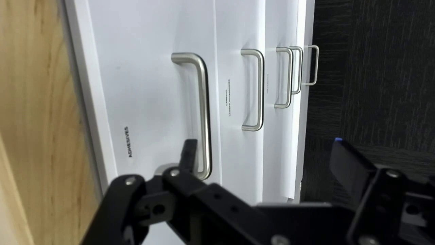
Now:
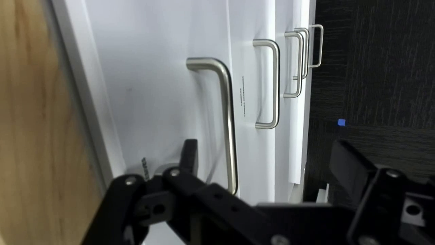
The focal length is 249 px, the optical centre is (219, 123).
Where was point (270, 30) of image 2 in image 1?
[259, 42]
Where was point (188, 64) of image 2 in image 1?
[172, 58]
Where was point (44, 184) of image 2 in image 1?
[42, 125]
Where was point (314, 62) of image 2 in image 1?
[310, 81]
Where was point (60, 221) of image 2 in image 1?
[52, 158]
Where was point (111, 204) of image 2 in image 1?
on the gripper
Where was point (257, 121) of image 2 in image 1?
[244, 124]
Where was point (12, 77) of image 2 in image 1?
[28, 41]
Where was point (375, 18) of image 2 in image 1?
[370, 43]
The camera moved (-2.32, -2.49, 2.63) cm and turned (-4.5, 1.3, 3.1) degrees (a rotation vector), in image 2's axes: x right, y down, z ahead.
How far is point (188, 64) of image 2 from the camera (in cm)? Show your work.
Same point in image 1: (172, 58)
Lens distortion: small
With the camera's turn undone = (172, 58) rotated by (4.5, -1.3, -3.1) degrees = (161, 39)
Parallax in x = 161 - 188 = -27 px
Pixels from centre = 161 - 219 = -58 px
Depth = (focal length * move right - pixels from centre * move ahead) / parallax = (249 * (-2.32) - (-58) * 2.63) / (-27) = (-577.68 - (-152.54)) / (-27) = -425.14 / (-27) = 15.7 cm
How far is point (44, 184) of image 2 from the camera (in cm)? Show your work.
Same point in image 1: (42, 125)
Lens distortion: small
With the camera's turn undone = (42, 125) rotated by (4.5, -1.3, -3.1) degrees = (33, 115)
Parallax in y = 115 - 184 = -69 px
Pixels from centre = 115 - 123 = -8 px
Depth = (focal length * move down - pixels from centre * move ahead) / parallax = (249 * (-2.49) - (-8) * 2.63) / (-69) = (-620.01 - (-21.04)) / (-69) = -598.97 / (-69) = 8.7 cm
